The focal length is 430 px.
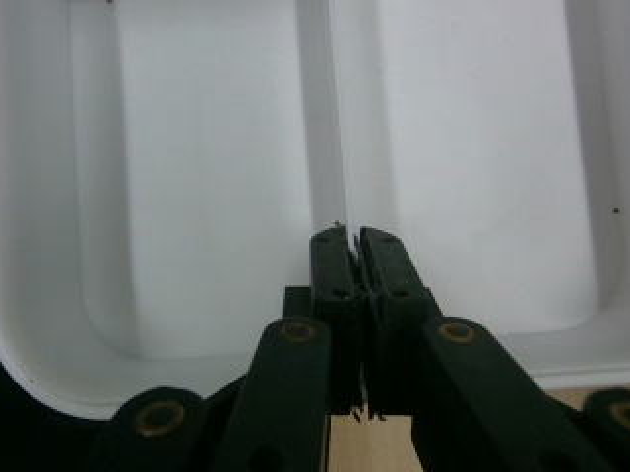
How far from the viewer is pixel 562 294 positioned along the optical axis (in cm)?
19.0

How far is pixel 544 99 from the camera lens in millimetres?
195

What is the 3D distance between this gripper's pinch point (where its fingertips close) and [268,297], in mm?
90

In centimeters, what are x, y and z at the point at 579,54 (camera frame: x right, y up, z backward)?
(12.1, 8.3, -19.4)

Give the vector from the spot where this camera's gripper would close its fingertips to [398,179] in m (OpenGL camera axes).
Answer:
(0.029, 0.032, -0.083)

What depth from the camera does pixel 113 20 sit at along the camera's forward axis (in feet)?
0.67

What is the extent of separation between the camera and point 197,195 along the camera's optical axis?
0.650ft

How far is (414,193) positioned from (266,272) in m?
0.08

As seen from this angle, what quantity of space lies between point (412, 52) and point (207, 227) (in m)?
0.12

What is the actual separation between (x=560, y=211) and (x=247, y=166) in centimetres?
14.4

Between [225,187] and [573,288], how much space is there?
0.16m

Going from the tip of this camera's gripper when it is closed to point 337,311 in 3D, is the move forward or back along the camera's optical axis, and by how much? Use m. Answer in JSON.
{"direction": "back", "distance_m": 0.035}

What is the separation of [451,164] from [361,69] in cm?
6.0

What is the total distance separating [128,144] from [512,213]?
7.07 inches

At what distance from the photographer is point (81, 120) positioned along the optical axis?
0.656 feet

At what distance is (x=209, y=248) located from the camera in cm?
19.7

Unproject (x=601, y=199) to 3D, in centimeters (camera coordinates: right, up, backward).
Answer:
(12.9, 1.6, -19.1)

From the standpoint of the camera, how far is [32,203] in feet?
0.55

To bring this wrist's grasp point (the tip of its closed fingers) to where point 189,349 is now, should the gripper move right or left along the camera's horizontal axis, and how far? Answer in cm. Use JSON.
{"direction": "left", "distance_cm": 6.6}

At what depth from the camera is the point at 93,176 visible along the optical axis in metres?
0.20

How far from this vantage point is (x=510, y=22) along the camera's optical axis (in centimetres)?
19.7

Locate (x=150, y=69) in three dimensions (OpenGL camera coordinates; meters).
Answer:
(-0.078, 0.079, -0.202)
